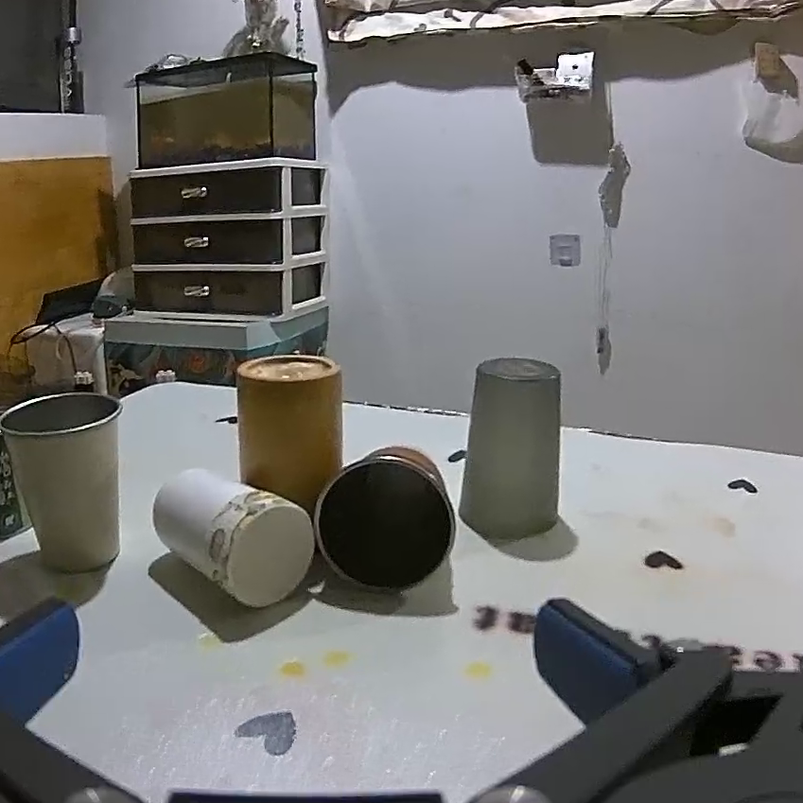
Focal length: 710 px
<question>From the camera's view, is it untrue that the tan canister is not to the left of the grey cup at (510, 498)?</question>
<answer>yes</answer>
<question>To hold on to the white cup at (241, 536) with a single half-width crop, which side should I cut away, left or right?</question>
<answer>right</answer>
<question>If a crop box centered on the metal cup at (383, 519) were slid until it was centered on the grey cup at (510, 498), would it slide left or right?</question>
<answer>right</answer>
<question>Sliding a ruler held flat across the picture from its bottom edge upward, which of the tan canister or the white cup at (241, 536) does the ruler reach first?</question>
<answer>the white cup</answer>
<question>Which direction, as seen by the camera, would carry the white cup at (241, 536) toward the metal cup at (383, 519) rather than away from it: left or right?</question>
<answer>right</answer>
